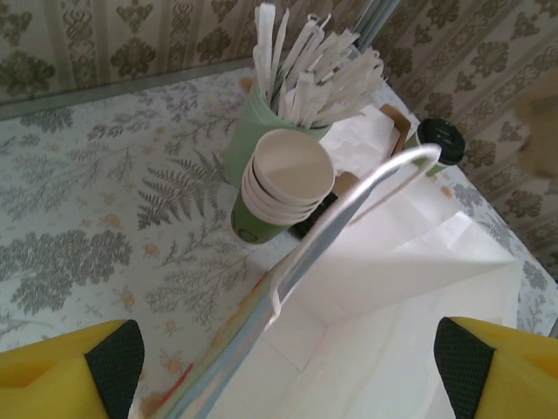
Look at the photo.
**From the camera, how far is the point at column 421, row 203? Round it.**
Approximately 26 cm.

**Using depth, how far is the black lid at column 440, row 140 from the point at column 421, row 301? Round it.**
It's about 32 cm.

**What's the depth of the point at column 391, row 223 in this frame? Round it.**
The point at column 391, row 223 sits about 28 cm away.

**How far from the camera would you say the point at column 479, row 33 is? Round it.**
It's about 66 cm away.

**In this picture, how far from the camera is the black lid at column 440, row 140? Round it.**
Somewhere near 53 cm.

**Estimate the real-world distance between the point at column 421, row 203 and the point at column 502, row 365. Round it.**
It comes to 21 cm.

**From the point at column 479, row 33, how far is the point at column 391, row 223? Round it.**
They're about 60 cm apart.

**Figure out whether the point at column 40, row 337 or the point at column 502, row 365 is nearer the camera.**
the point at column 502, row 365

